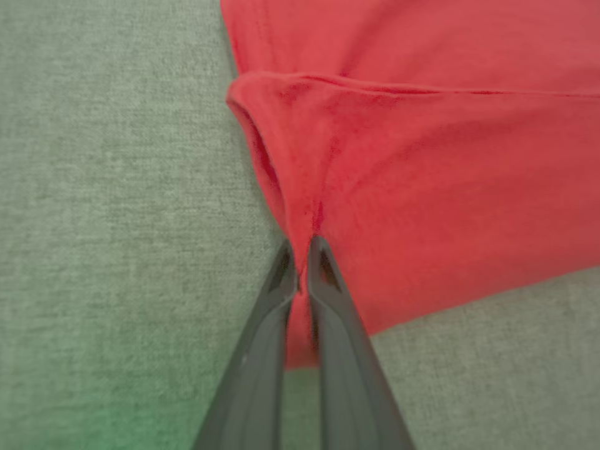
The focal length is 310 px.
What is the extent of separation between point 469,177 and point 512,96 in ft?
0.17

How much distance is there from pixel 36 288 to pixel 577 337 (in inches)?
7.16

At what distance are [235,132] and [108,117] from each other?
4.3 cm

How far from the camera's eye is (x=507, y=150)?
12.4 cm

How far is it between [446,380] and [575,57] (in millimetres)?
177

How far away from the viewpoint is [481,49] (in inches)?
5.66

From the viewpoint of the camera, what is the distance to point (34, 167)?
92 mm

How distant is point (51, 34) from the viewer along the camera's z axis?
112 mm

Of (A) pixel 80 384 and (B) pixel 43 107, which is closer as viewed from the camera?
(A) pixel 80 384

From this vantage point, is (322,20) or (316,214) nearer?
(316,214)

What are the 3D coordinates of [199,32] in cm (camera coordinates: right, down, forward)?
(-4.1, -7.8, 12.3)

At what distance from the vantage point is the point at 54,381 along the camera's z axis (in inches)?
2.98

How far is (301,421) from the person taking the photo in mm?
83

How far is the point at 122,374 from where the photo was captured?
3.11 inches

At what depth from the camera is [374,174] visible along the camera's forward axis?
4.32 inches

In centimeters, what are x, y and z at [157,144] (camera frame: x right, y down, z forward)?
(-4.8, -2.7, 10.1)

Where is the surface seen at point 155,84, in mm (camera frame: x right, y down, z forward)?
(-52, -51, 110)

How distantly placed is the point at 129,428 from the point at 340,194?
0.306 feet

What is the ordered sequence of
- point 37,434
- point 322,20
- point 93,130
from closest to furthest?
point 37,434, point 93,130, point 322,20

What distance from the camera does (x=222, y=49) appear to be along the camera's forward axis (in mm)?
122

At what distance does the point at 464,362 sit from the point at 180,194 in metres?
0.11

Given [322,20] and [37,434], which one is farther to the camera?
[322,20]

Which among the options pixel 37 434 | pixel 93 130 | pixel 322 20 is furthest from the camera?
pixel 322 20
